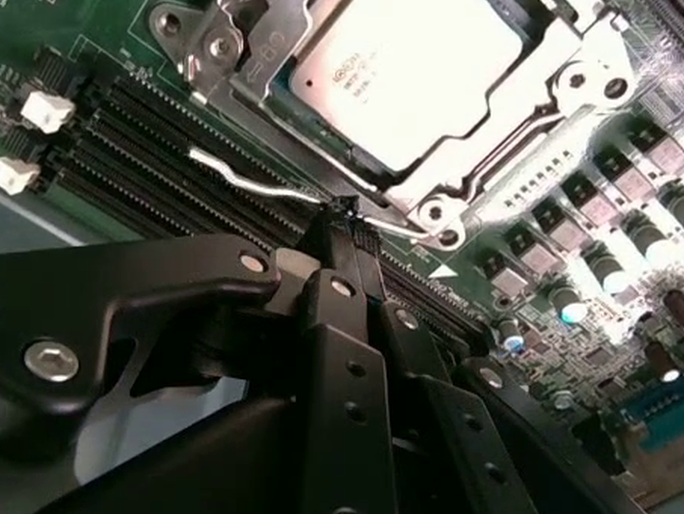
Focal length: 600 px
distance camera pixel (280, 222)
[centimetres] Pixel (280, 222) appears at a camera distance of 17.0 cm.
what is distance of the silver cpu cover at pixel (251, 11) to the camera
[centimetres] The estimated depth of the silver cpu cover at pixel (251, 11) from the camera is 13.4 cm.
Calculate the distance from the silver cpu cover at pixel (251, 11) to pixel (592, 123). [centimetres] Measured point to point, the silver cpu cover at pixel (251, 11) and pixel (592, 123) are 9.1 cm apart.
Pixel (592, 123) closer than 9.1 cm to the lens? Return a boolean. False
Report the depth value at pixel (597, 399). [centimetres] Pixel (597, 399) is at a depth of 22.0 cm.
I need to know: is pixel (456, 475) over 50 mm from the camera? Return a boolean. True
